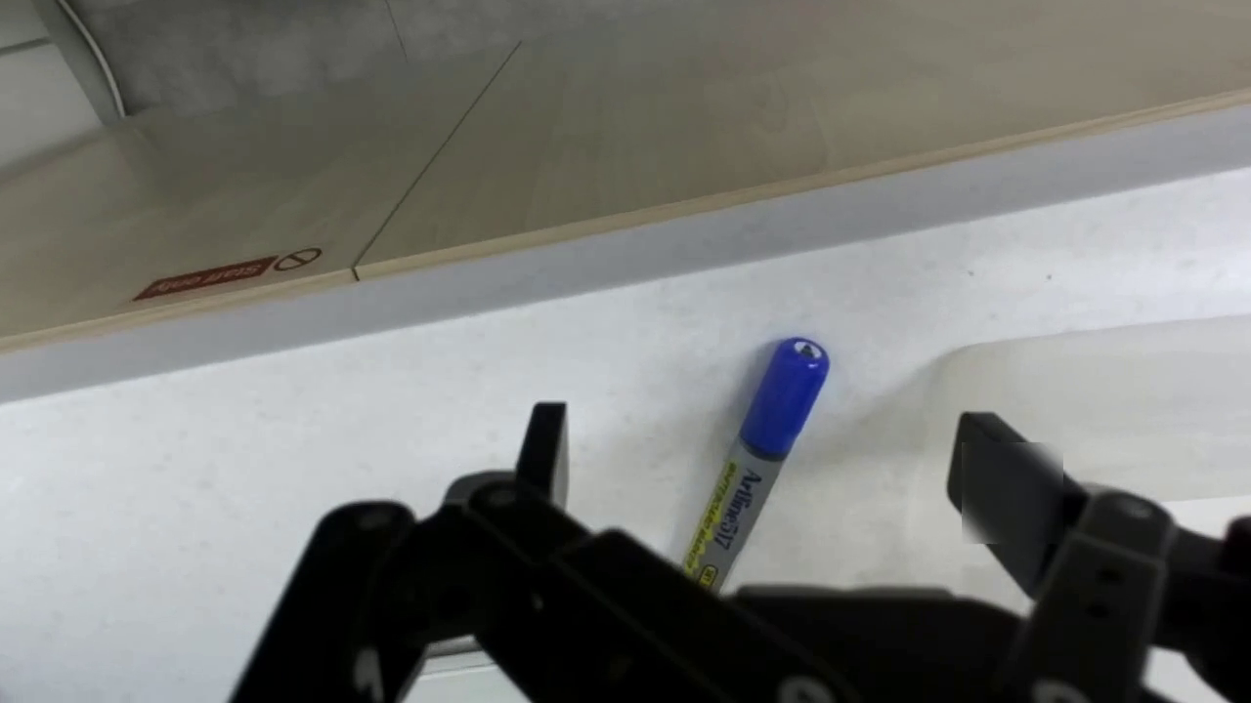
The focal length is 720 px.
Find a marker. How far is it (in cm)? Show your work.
Location: (797, 372)
Opposite edges: (729, 451), (778, 473)
Span in pixels = √((778 - 729)² + (473 - 451)²) = 54 px
True span ≈ 1.7 cm
Depth = focal length × true span / span in pixels = 720 × 1.7 / 54 = 22.7 cm
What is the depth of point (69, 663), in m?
0.320
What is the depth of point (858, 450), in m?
0.255
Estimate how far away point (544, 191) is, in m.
0.354
